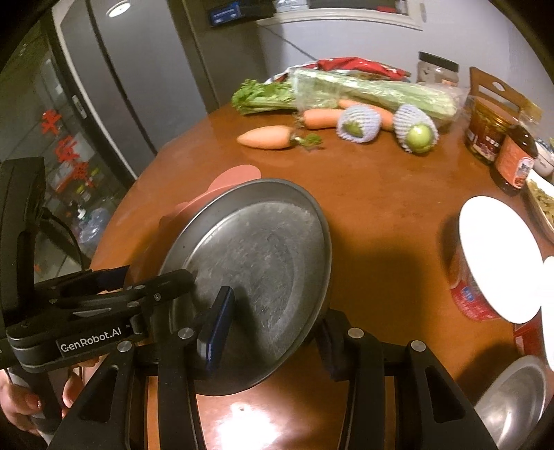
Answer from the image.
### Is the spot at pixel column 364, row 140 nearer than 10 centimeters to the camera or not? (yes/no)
no

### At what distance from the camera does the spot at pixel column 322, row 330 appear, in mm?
85 millimeters

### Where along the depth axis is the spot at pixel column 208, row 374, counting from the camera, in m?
0.064 meters

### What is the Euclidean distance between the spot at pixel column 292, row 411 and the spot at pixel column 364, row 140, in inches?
12.0 inches

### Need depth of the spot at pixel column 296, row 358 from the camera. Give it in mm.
132 millimeters

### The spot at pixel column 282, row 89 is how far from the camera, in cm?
30.3 centimeters

